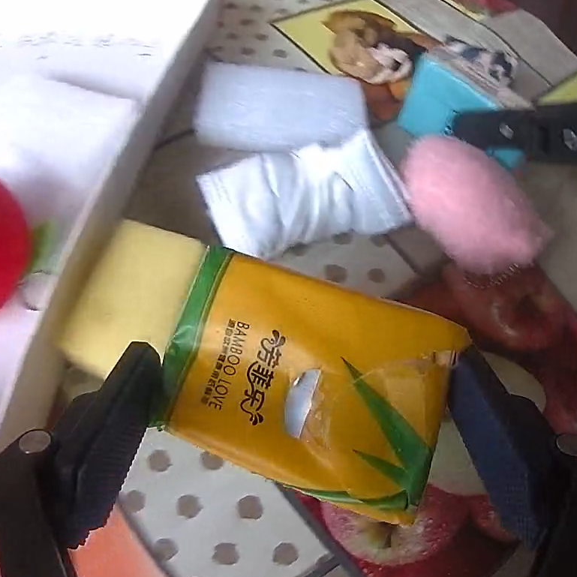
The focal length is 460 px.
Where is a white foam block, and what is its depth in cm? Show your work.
Position in the image: (276, 99)
Endpoints: (195, 103), (369, 118)
Size in pixels = sqrt((369 - 195)^2 + (118 - 103)^2) = 175 px
True size: about 8.9 cm
Depth = focal length * true size / size in pixels = 460 * 8.9 / 175 = 23.4 cm
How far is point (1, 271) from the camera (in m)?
0.149
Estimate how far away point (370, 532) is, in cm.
14.2
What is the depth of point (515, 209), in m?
0.173
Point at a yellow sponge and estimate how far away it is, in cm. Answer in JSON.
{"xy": [127, 294], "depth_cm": 15.2}
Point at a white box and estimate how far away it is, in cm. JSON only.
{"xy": [97, 227], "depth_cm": 16.3}
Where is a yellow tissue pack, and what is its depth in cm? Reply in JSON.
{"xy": [307, 370], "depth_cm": 10.3}
